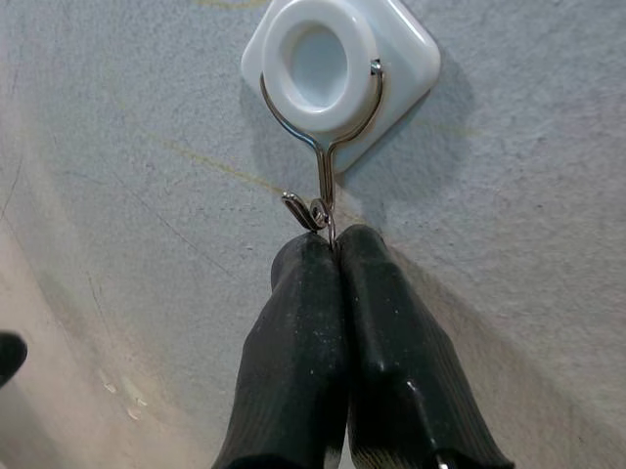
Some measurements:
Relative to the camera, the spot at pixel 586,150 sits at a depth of 7.2 centimetres.
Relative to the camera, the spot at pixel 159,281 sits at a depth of 18.5 centimetres.
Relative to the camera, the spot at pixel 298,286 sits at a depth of 7.7 centimetres.
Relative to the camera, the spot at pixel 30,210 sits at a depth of 24.4 centimetres.
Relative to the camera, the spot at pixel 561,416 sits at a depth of 9.5 centimetres.
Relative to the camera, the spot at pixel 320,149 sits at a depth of 10.0 centimetres.
